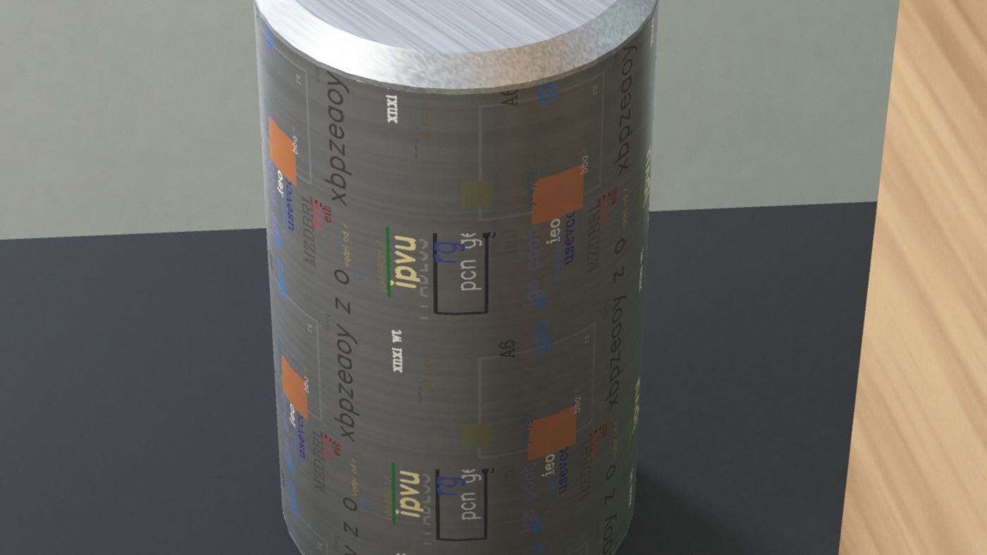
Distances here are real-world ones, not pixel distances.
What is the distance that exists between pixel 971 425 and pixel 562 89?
0.111 meters

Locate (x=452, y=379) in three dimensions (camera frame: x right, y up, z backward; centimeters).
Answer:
(-0.7, -1.7, -46.9)

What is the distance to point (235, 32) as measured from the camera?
0.839m

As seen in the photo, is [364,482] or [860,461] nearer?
[860,461]

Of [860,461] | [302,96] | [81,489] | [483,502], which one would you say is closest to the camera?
[860,461]

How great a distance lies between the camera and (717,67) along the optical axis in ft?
2.823

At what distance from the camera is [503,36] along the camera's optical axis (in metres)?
0.438

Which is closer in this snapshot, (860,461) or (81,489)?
(860,461)

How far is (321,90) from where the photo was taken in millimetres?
442

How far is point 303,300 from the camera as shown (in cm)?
47.5

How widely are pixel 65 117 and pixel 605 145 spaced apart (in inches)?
16.82

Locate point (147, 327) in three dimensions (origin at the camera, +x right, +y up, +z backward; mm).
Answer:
(-70, -10, -574)

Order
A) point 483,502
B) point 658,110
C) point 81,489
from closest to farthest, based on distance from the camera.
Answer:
point 483,502 < point 81,489 < point 658,110

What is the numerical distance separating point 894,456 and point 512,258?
92 millimetres

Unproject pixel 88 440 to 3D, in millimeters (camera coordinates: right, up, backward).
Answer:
(-78, -32, -547)

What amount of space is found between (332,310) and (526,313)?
33 mm

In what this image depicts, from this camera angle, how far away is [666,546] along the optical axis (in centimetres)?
52.4

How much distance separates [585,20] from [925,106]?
9.9 centimetres

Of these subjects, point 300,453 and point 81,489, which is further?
point 81,489

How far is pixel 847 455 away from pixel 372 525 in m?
0.103

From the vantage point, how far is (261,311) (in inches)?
22.77

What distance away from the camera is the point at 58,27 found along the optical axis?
2.733 ft

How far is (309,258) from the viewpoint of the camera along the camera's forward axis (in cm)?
46.7
